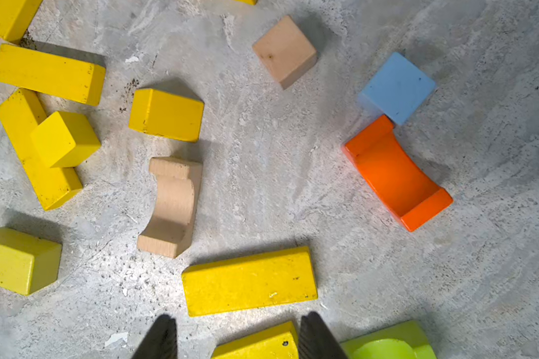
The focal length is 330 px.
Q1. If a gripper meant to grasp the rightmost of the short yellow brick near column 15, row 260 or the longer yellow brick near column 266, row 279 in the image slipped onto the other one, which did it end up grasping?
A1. the short yellow brick

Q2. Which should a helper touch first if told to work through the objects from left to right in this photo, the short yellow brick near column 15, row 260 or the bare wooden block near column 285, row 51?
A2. the short yellow brick

